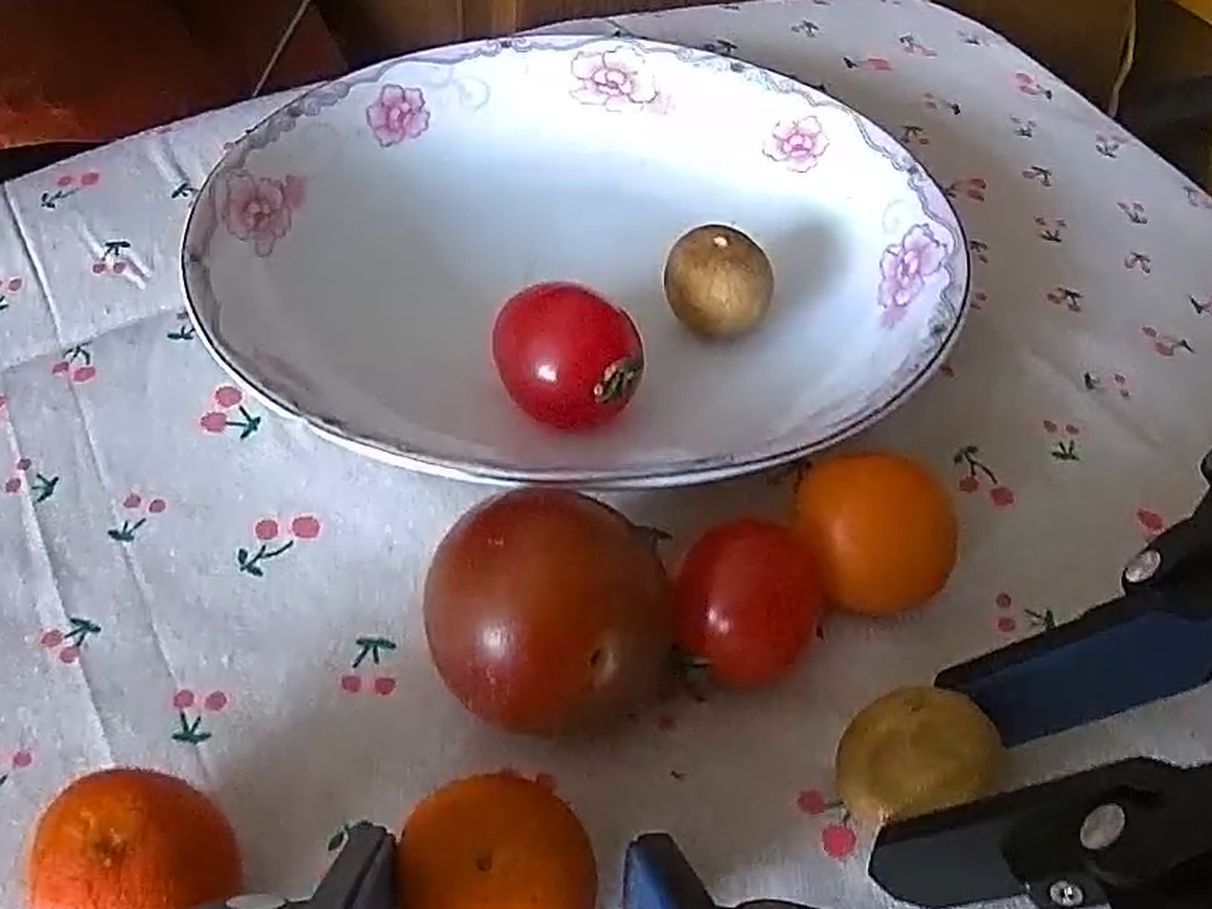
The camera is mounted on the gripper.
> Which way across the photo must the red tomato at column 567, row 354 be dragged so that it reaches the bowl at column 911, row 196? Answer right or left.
right
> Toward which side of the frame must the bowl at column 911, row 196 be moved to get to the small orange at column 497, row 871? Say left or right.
left
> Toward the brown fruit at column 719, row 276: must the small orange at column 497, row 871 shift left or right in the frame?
right
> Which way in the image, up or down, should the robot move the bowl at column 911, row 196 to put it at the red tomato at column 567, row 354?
down
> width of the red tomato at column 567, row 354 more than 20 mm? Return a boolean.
true
